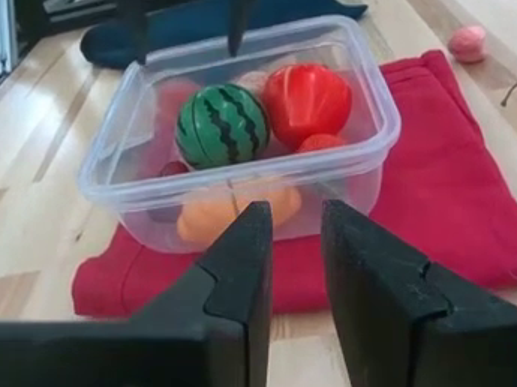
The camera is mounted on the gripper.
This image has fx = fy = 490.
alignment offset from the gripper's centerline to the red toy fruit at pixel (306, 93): 1.0 inches to the right / 1.2 inches down
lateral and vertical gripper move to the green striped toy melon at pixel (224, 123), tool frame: 1.0 inches to the left / 1.7 inches down
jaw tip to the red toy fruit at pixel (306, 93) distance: 8.3 inches
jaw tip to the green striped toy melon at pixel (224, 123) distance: 7.6 inches
